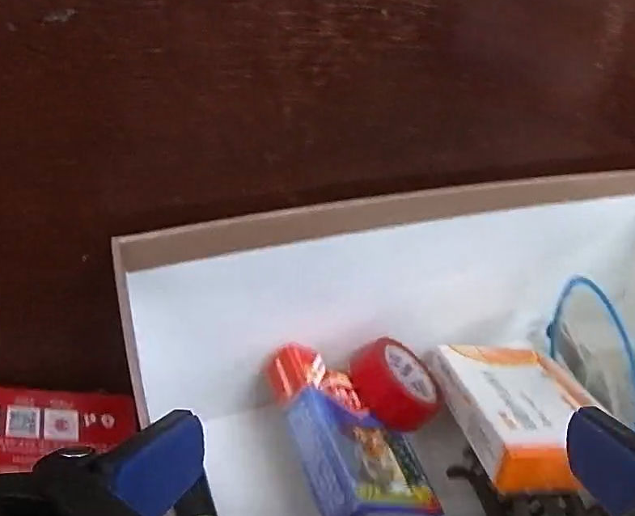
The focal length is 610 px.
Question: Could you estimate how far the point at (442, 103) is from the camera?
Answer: 0.243 m

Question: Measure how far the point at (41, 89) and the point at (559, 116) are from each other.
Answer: 0.227 m

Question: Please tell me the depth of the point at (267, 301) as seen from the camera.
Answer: 0.258 m

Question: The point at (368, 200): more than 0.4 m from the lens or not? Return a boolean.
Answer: false

